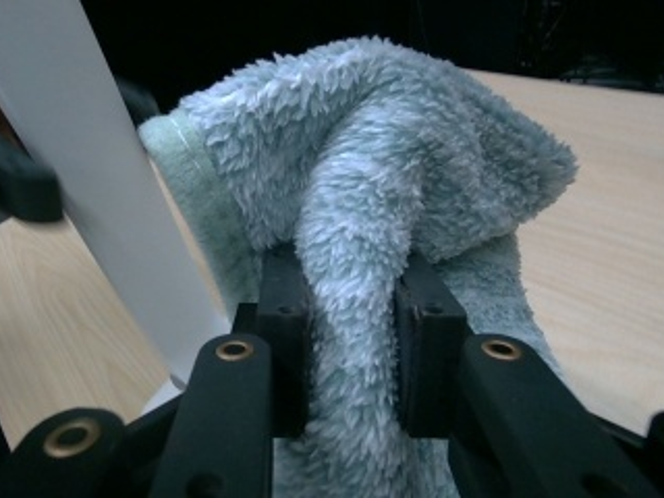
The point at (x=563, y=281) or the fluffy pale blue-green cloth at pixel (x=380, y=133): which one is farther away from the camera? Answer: the point at (x=563, y=281)
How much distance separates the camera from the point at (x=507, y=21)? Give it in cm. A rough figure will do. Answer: 163 centimetres
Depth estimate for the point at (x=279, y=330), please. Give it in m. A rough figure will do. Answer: 0.07 metres
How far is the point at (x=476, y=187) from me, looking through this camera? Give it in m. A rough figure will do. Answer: 0.10 metres
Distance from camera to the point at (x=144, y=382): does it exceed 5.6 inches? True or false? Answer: true
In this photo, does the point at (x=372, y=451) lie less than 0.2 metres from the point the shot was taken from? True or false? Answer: true
